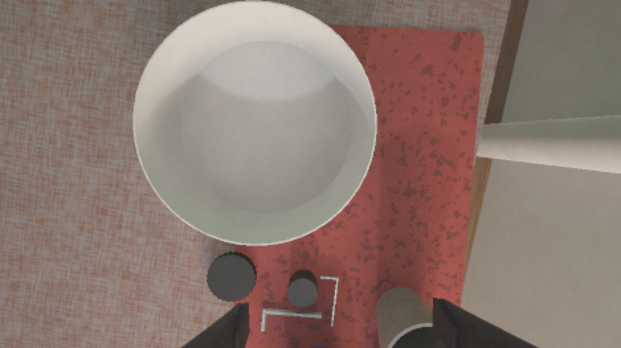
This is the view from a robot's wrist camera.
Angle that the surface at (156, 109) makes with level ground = 82 degrees
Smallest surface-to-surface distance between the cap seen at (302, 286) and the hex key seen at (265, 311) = 1.5 centimeters
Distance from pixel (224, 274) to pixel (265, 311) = 5.8 centimeters
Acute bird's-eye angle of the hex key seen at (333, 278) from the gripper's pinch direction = 82 degrees
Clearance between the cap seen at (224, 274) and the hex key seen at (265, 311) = 2.0 centimeters
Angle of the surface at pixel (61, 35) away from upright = 90 degrees
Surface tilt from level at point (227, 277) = 0 degrees
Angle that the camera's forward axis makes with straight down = 5 degrees
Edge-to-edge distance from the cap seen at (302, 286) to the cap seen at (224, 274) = 3.3 centimeters
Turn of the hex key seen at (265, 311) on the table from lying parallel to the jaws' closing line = 7 degrees
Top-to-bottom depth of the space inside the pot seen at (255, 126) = 7.6 centimeters
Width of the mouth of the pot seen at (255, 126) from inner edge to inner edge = 19.0 centimeters
